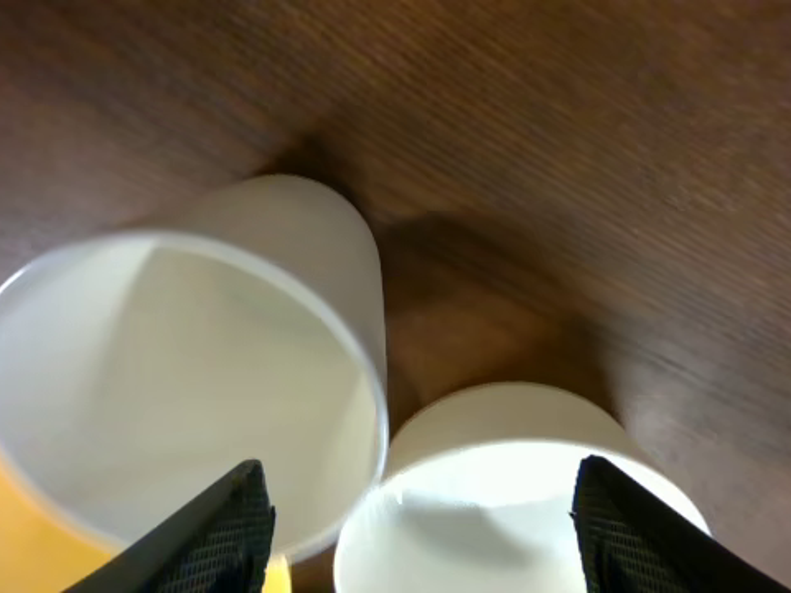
### If the goal is to close the gap to the small white bowl at pixel (462, 527), should the gripper travel up or down in the image?
down

### moving the small white bowl at pixel (462, 527) right: does that increase its distance from the gripper? (Y/N)
Y

